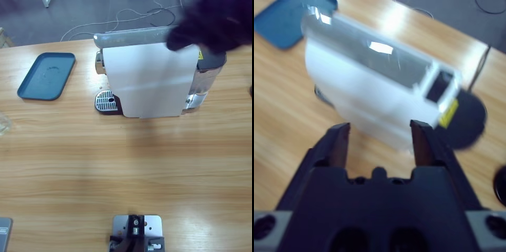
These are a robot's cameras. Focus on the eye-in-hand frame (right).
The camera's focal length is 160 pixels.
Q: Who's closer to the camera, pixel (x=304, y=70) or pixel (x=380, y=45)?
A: pixel (x=380, y=45)
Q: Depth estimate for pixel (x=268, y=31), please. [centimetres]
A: approx. 45.5 centimetres
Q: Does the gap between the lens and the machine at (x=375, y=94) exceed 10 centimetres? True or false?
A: true
